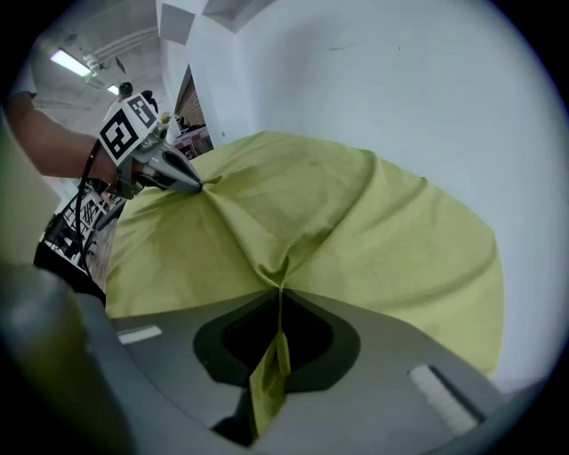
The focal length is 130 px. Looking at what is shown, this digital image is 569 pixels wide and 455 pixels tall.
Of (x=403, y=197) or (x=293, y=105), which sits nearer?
(x=403, y=197)

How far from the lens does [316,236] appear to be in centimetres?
15.3

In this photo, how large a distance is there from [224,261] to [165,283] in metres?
0.089

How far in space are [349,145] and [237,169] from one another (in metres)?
0.354

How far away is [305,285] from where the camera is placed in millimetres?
127

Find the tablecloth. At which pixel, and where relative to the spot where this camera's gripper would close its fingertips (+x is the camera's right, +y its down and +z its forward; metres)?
(356, 230), offset (0.095, -0.046, 0.045)

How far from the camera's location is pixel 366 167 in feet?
0.764

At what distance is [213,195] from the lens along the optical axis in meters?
0.220

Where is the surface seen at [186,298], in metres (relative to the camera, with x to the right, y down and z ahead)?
(-0.118, 0.089, 0.129)

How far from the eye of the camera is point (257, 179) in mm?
242

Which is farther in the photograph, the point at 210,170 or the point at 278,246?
the point at 210,170

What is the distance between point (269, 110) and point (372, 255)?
2.452ft

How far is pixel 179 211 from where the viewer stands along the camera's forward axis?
0.211 m

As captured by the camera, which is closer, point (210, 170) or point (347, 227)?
point (347, 227)

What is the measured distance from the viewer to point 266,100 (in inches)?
20.34

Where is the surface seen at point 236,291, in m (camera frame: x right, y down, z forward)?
(-0.050, 0.073, 0.130)

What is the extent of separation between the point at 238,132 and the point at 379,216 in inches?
34.77

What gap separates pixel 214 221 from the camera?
0.610 feet
